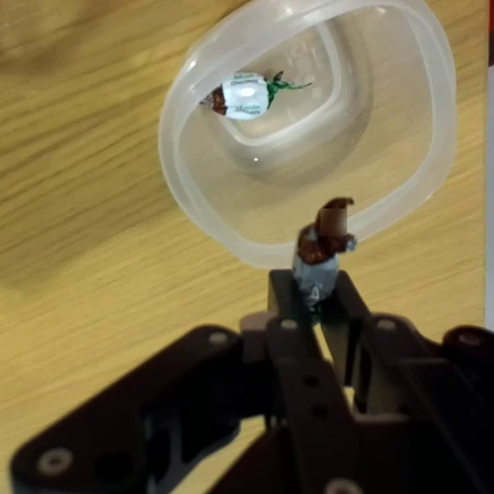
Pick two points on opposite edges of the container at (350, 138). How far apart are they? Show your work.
Physical size ≈ 12.6 cm
Edge pixels: (158, 134), (455, 134)
Size in the image = 455 - 158 = 297 px
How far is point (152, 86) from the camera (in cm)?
24.9
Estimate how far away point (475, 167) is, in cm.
32.9
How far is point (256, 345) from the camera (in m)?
0.127
